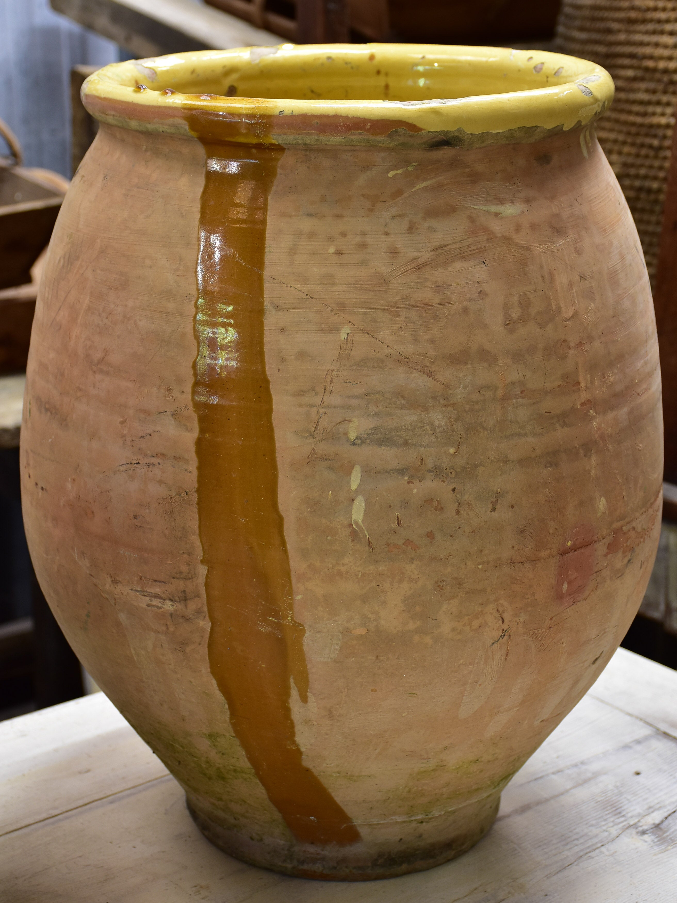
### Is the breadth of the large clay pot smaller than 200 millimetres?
no

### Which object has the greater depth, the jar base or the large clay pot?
the jar base

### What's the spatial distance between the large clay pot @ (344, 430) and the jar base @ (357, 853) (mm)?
351 millimetres

